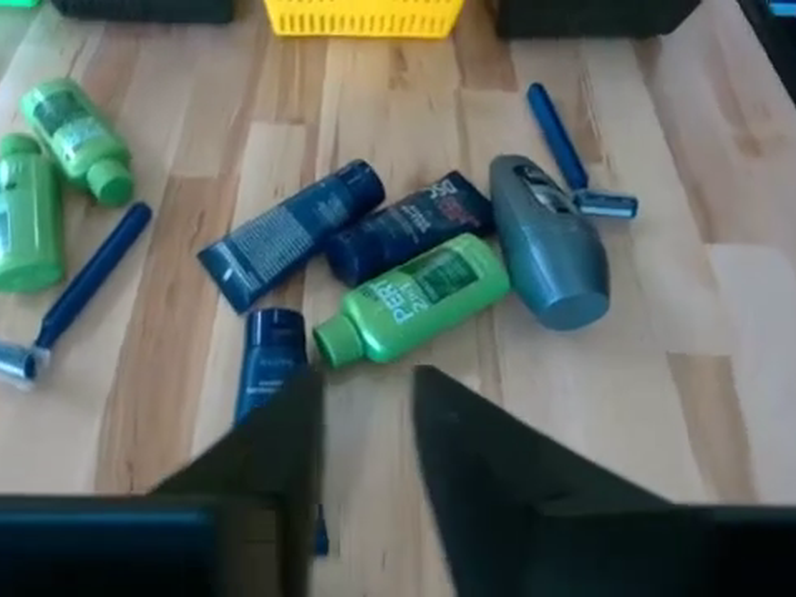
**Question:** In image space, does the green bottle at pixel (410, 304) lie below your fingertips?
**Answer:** No.

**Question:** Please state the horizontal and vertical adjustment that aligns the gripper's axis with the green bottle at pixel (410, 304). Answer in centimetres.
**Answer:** 3.2 cm to the right, 3.3 cm down.

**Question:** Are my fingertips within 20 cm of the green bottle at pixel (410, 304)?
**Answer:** Yes.

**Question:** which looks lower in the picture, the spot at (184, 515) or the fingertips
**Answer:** The spot at (184, 515).

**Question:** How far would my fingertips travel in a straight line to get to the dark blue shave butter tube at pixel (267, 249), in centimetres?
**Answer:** 18.8 cm.

